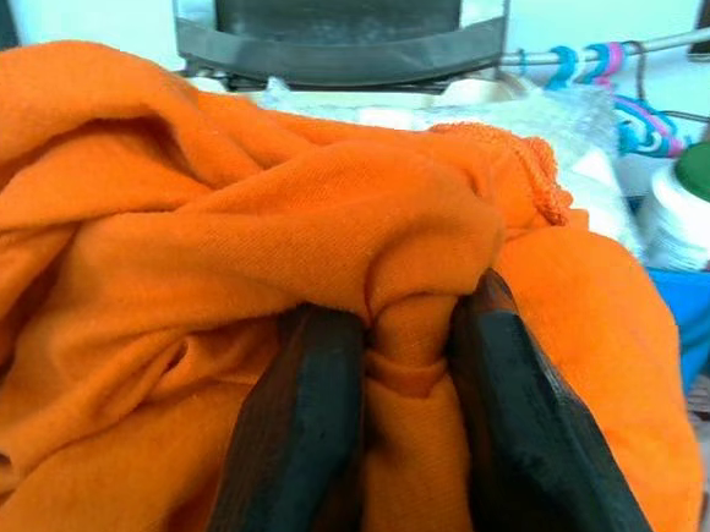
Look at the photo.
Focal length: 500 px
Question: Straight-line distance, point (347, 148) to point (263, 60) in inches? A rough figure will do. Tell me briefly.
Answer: roughly 26 inches

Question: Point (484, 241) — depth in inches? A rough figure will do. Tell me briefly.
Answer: Depth: 3 inches.

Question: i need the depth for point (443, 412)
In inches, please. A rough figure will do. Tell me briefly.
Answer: Roughly 3 inches.

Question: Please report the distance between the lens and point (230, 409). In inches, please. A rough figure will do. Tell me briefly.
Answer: Around 3 inches.

